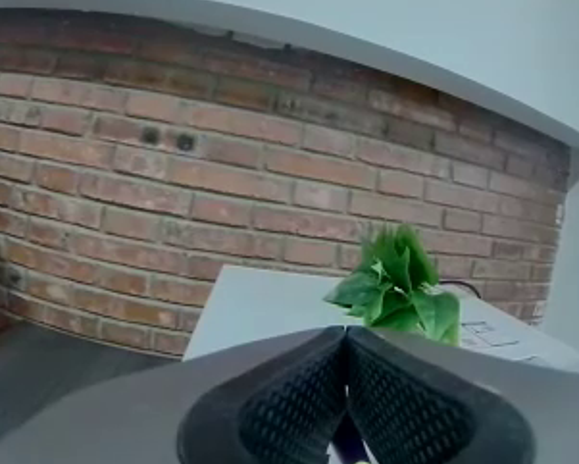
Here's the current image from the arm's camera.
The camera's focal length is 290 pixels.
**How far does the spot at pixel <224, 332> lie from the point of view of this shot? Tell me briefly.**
The spot at pixel <224, 332> appears at a camera distance of 27.1cm.

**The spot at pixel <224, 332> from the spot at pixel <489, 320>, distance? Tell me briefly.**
Going straight from the spot at pixel <224, 332> to the spot at pixel <489, 320> covers 33.5cm.

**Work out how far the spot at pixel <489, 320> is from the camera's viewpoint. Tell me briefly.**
The distance between the lens and the spot at pixel <489, 320> is 33.5cm.

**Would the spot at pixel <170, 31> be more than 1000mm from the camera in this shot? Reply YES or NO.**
NO

